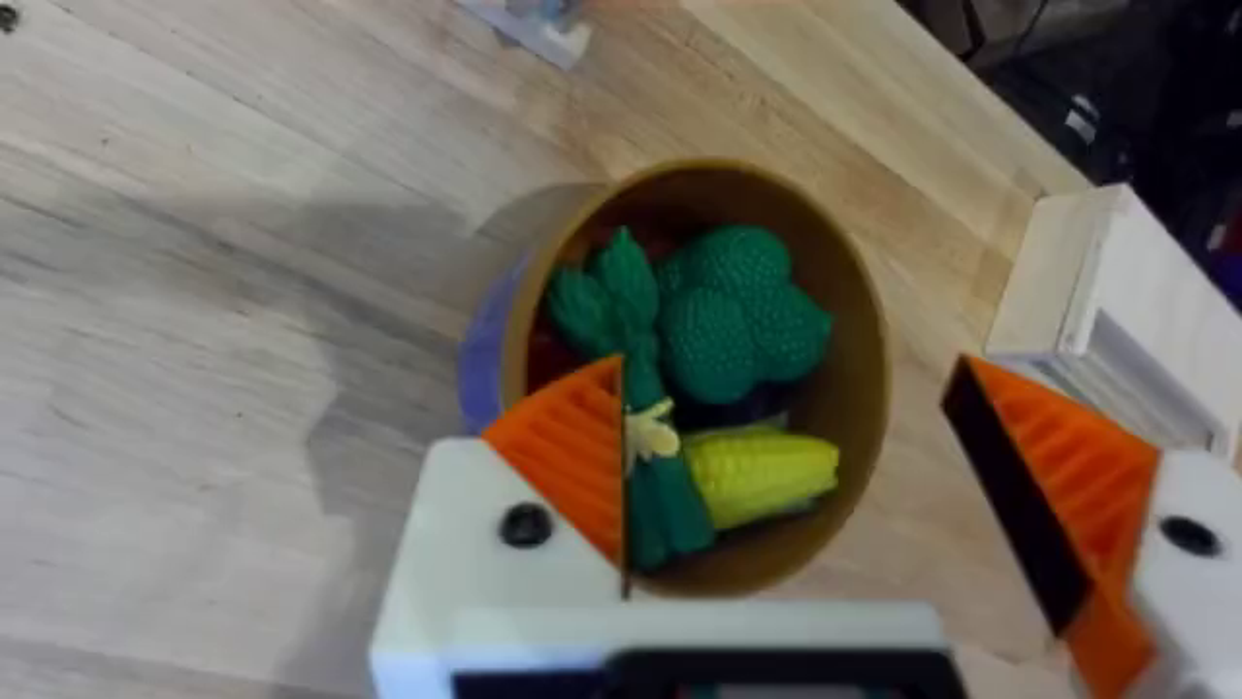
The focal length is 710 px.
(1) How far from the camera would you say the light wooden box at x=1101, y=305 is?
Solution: 387 millimetres
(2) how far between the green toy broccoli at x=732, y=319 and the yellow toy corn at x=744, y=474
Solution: 53 millimetres
